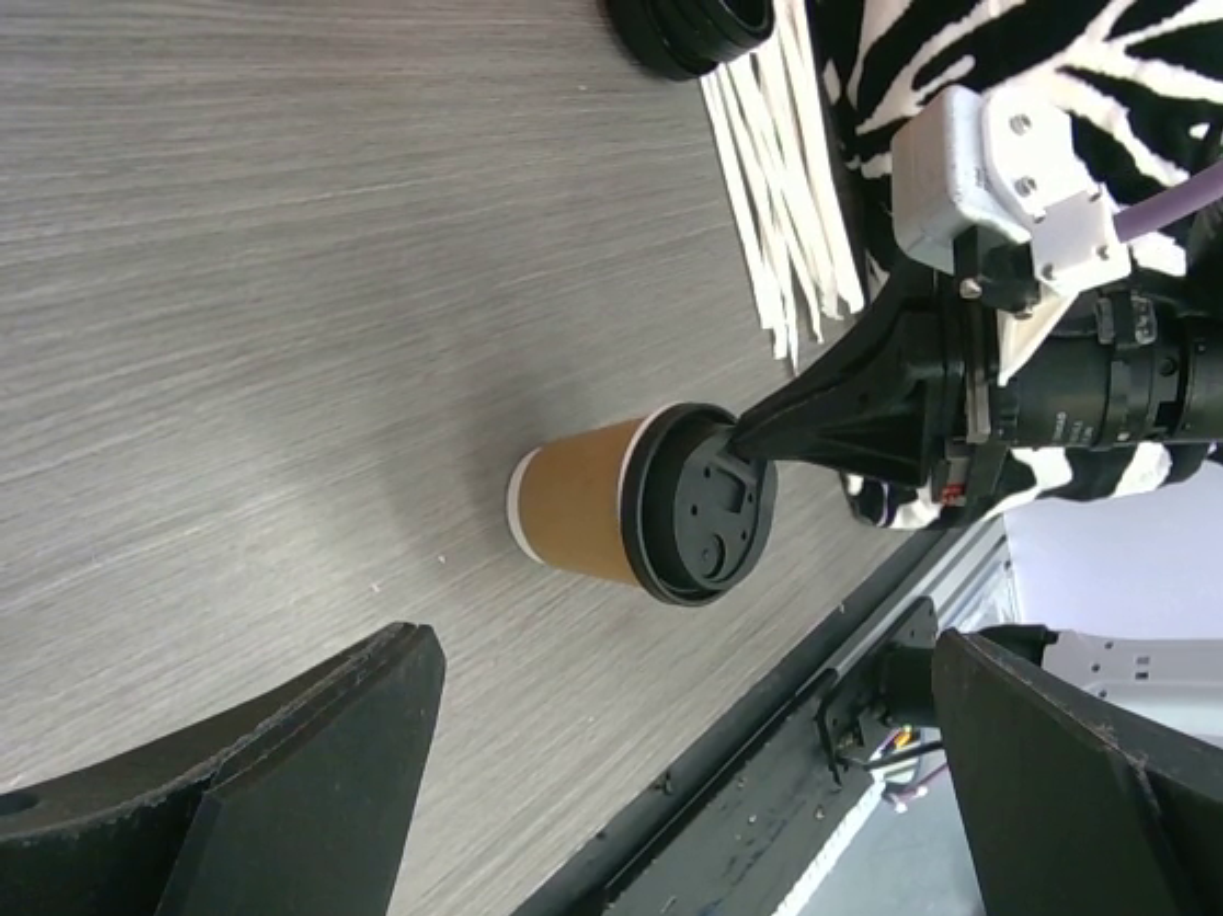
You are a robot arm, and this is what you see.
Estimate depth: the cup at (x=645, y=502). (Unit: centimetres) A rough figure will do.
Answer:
35
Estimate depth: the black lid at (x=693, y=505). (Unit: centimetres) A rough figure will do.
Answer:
35
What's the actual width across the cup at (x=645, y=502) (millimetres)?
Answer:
78
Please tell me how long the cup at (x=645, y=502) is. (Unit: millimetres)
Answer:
119
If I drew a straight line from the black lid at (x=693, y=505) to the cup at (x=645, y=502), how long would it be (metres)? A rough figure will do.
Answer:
0.02
